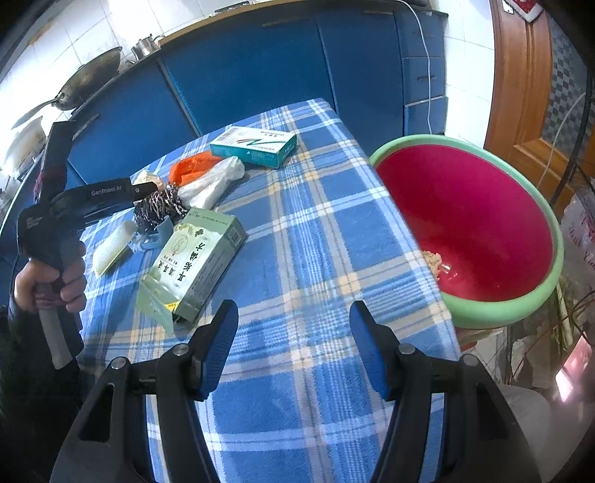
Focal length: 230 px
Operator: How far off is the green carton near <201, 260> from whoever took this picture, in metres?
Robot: 0.151 meters.
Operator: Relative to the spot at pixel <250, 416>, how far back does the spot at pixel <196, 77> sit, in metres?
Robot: by 0.337 meters
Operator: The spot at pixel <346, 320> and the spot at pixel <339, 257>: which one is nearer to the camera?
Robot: That's the spot at pixel <346, 320>.
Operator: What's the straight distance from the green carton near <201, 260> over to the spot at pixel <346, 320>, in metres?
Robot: Approximately 0.104 meters.
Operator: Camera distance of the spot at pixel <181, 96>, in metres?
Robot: I'd say 0.456 meters.
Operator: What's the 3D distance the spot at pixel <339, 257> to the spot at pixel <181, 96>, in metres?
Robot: Looks like 0.607 meters.
